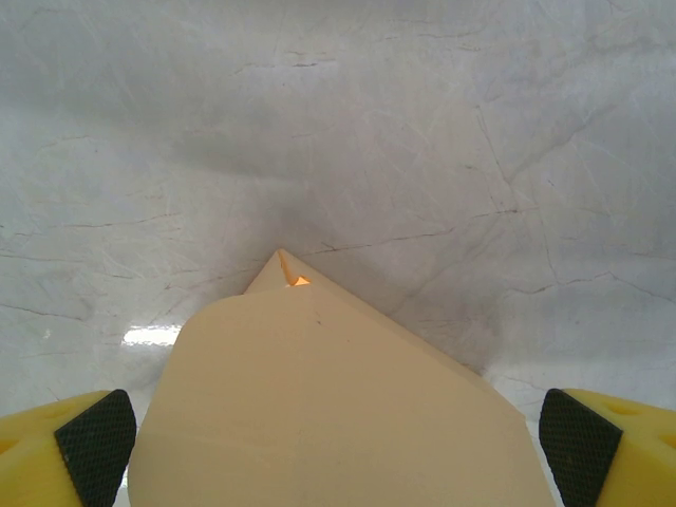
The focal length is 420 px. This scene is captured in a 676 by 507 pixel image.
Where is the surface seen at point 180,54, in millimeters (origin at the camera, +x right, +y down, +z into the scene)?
(-56, -74, 153)

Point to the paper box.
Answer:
(316, 412)

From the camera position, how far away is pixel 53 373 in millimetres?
182

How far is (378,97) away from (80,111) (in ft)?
0.380

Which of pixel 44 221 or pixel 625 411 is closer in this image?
pixel 625 411

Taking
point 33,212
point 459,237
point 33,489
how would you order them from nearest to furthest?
point 33,489 < point 33,212 < point 459,237

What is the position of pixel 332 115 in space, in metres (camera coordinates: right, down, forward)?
(0.000, -0.058, 0.174)

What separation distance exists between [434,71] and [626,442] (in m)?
0.156

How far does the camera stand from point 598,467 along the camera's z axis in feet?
0.243

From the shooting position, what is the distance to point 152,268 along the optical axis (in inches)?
6.98

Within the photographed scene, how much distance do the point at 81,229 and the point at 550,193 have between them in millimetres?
220

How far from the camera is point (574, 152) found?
208mm

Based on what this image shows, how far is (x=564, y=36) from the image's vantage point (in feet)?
0.609

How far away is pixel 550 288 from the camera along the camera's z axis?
236 millimetres

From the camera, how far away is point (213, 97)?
160mm

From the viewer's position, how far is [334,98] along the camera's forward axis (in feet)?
0.562

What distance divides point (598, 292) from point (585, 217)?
52mm

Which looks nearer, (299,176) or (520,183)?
(299,176)
